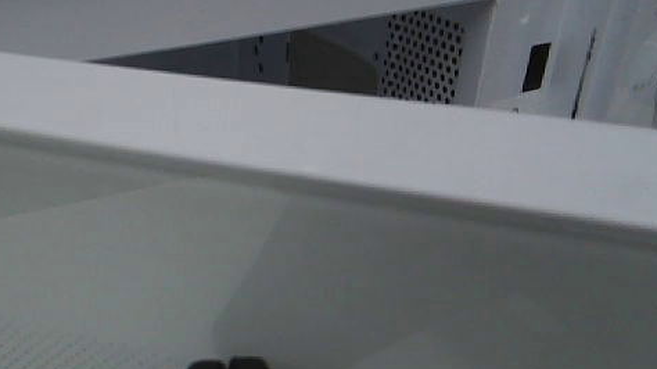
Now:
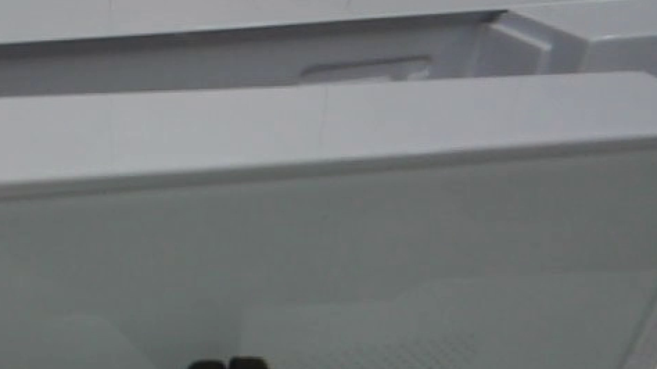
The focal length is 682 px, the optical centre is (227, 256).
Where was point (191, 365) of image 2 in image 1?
on the gripper
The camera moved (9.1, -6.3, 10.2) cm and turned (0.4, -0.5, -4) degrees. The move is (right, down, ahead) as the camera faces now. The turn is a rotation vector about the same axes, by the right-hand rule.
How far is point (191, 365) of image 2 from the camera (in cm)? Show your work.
Same point in image 1: it moves with the camera, so can't triangulate
Depth by eye ~ 11.5 cm
